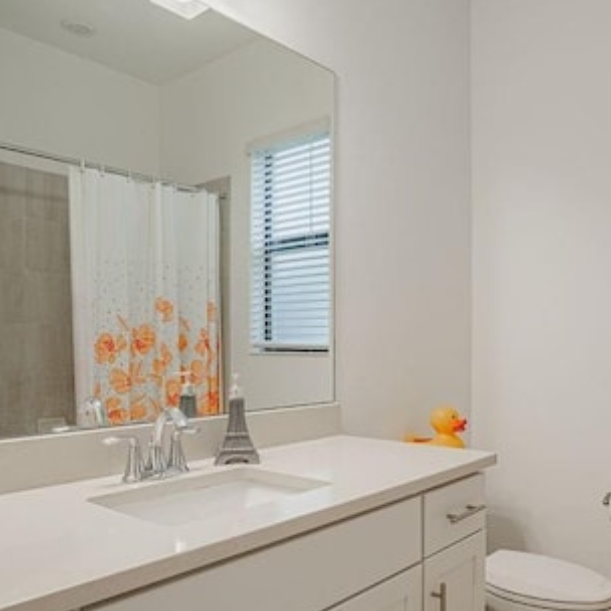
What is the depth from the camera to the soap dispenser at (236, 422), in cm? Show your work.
Edges: (233, 375), (237, 464)
Real size parallel to the image plane ≈ 22.0 cm
Apparent size = √((237 - 233)² + (464 - 375)²) = 89 px
Focal length ≈ 600 px
Distance from the camera = focal length · real size / apparent size = 600 · 22.0 / 89 = 148.3 cm
